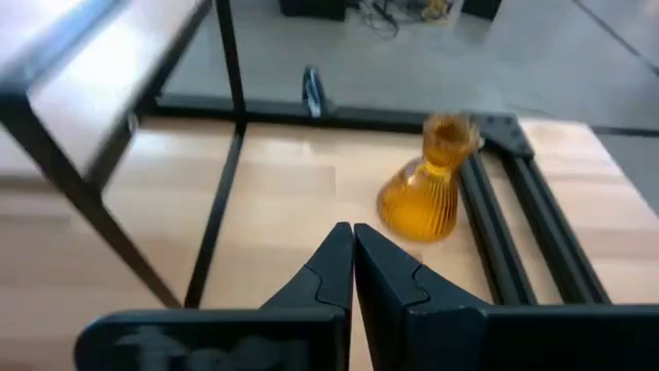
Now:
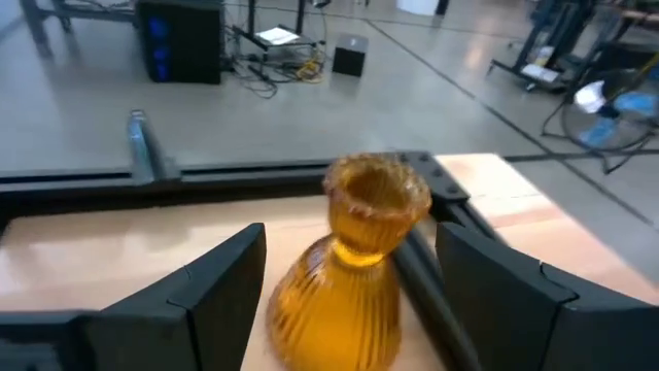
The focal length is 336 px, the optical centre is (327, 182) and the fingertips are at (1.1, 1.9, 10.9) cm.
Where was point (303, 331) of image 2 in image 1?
[395, 209]
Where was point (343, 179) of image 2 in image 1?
[434, 126]
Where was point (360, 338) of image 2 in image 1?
[428, 217]
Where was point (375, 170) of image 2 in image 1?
[453, 123]
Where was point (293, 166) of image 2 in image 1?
[411, 113]
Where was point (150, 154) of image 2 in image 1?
[320, 97]
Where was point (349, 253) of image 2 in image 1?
[430, 168]
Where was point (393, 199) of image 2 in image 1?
[459, 140]
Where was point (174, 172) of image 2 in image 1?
[332, 109]
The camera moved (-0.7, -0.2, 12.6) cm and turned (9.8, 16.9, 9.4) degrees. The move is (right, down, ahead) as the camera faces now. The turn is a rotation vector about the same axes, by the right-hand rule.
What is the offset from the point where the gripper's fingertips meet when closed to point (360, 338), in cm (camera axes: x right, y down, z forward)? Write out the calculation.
Match in image 1: (428, 217)
Lens distortion: small
Without the rotation = (428, 217) rotated by (-9.8, -16.9, -9.4) degrees = (337, 265)
Disparity in y = 265 − 338 = -73 px
Pixels from centre = 265 − 182 = 83 px
Depth = (focal length × move down − pixels from centre × move ahead) / disparity = (336 × (-0.2) − 83 × 12.6) / (-73) = (-67.2 − 1045.8) / (-73) = -1113 / (-73) = 15.2 cm
Right of the camera = (x − centre x) × depth / focal length = (360 − 327) × 15.2 / 336 = 1.5 cm
Down from the camera = (y − centre y) × depth / focal length = (338 − 182) × 15.2 / 336 = 7.1 cm
Offset = (right, down, depth) − fingertips = (1.5, 7.1, 15.2) − (1.1, 1.9, 10.9) = (0.4, 5.2, 4.3) cm
Between the fingers? no
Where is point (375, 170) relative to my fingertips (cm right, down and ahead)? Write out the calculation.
Match in image 1: (453, 123)
Lens distortion: small
Without the rotation = (453, 123) rotated by (-9.8, -16.9, -9.4) degrees = (342, 173)
Disparity in x = 342 − 375 = -33 px
Pixels from centre = 342 − 327 = 15 px
Depth = (focal length × move right − pixels from centre × move ahead) / disparity = (336 × (-0.7) − 15 × 12.6) / (-33) = (-235.2 − 189) / (-33) = -424.2 / (-33) = 12.9 cm
Right of the camera = (x − centre x) × depth / focal length = (375 − 327) × 12.9 / 336 = 1.8 cm
Down from the camera = (y − centre y) × depth / focal length = (170 − 182) × 12.9 / 336 = -0.5 cm
Offset = (right, down, depth) − fingertips = (1.8, -0.5, 12.9) − (1.1, 1.9, 10.9) = (0.7, -2.4, 2.0) cm
Between the fingers? no
